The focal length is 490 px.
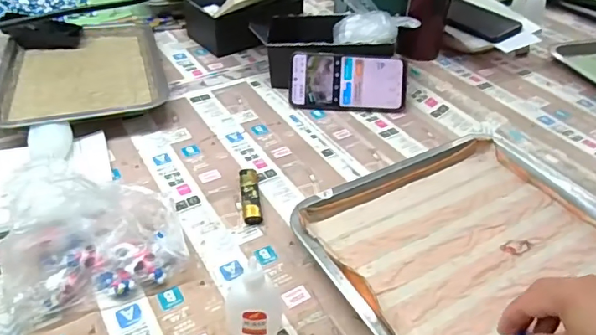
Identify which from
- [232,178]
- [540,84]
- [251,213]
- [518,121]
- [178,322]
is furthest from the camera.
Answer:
[540,84]

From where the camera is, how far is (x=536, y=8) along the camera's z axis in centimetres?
85.6

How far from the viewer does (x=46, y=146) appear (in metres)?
0.563

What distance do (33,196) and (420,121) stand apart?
18.45 inches

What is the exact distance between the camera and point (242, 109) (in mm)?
675

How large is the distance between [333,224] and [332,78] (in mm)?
250

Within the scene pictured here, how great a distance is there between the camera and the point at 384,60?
67.5 cm

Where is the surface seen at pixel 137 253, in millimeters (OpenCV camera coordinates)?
(-144, 77, 450)

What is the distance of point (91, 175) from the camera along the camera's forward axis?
55.0cm

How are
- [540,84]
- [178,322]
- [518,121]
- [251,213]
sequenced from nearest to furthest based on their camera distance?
[178,322]
[251,213]
[518,121]
[540,84]

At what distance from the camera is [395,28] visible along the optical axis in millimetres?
661

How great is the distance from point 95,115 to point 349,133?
32.1 centimetres

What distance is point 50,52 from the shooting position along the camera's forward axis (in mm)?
757

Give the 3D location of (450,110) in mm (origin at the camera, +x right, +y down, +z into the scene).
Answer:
(214, -81, 677)

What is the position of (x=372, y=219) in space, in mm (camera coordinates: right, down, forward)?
(79, 54, 519)

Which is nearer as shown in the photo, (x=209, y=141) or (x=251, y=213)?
(x=251, y=213)

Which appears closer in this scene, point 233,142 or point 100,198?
point 100,198

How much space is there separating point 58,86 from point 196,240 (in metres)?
0.342

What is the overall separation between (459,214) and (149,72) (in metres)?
0.469

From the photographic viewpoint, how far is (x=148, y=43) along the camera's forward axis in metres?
0.787

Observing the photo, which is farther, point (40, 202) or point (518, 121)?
point (518, 121)

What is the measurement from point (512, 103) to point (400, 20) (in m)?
0.196

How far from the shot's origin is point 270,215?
1.717 feet
